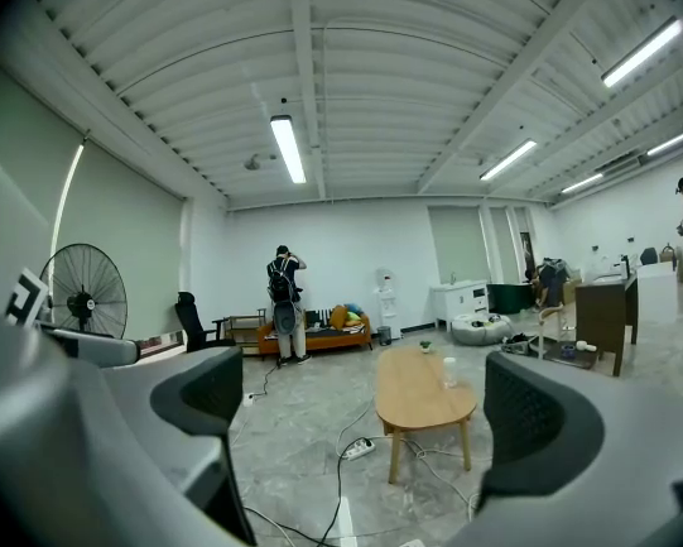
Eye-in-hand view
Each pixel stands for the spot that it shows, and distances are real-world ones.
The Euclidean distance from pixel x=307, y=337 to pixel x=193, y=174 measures 2.96 m.
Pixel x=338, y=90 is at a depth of 1.39 m.
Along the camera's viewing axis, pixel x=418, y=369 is 1.13 m out.
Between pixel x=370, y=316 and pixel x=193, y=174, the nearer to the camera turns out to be pixel x=193, y=174.
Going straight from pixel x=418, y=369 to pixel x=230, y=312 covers 3.34 m.
